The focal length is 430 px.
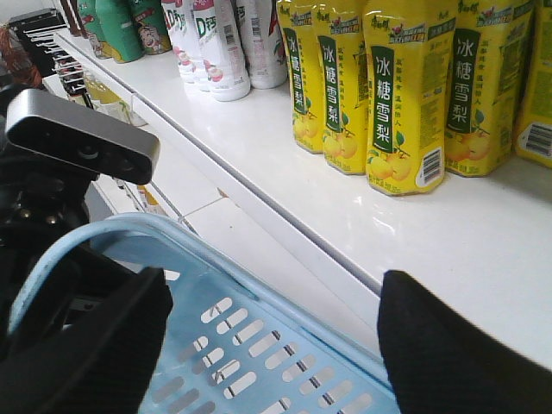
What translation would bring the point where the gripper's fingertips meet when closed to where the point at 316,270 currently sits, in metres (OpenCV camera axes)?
(0.036, 0.036, 0.251)

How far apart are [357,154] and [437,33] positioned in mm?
132

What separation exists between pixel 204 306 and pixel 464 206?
0.23 metres

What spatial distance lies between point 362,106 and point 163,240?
23.3cm

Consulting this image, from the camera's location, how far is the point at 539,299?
279 mm

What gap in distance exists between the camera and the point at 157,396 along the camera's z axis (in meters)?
0.34

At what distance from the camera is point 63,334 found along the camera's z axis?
8.2 centimetres

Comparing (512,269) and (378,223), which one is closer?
(512,269)

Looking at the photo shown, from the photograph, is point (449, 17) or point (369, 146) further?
point (369, 146)

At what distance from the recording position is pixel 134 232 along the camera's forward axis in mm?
211

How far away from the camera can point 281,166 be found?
0.47 metres

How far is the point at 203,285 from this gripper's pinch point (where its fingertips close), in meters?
0.16

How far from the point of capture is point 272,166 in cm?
46.9

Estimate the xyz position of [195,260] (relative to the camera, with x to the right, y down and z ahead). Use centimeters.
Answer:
(-4.8, 3.9, 25.3)

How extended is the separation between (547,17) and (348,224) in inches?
8.72

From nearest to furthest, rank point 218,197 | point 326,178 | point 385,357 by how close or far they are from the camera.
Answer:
point 385,357 → point 326,178 → point 218,197

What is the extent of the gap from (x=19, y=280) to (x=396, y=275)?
17.9 centimetres

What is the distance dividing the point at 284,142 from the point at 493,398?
1.496 ft

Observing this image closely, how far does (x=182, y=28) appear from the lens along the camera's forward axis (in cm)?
66.4

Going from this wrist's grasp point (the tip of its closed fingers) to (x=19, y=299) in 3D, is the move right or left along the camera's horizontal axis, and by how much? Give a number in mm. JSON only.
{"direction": "left", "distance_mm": 111}

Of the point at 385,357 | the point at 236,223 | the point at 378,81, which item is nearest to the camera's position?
the point at 385,357

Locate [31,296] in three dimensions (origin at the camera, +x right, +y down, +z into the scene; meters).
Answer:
(-0.106, 0.044, 0.188)

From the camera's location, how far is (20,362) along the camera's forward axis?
0.238ft

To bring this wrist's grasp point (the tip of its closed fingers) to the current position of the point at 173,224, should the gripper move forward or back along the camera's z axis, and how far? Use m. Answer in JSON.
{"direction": "forward", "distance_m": 0.090}

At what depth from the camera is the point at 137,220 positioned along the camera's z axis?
21.0 centimetres

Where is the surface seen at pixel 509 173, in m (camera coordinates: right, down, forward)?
(0.210, -0.019, 0.387)

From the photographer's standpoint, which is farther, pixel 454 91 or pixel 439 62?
pixel 454 91
